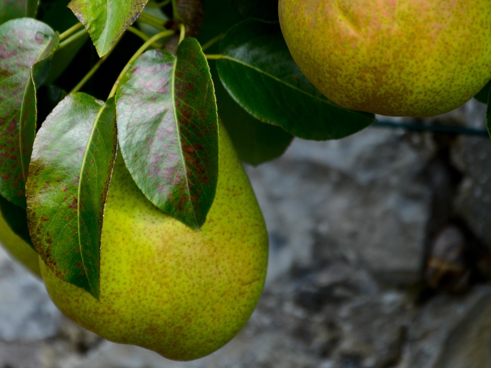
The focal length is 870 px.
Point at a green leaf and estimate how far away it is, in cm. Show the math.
Pixel: (71, 188)
Edges: (65, 280), (78, 93)
Size in pixels = √((78 - 65)² + (280 - 93)²) = 187 px
Real size ≈ 6.6 cm
Depth = focal length × real size / size in pixels = 870 × 6.6 / 187 = 30.7 cm
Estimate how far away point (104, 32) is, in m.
0.294
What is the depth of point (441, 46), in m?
0.267
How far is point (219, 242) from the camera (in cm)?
33.6
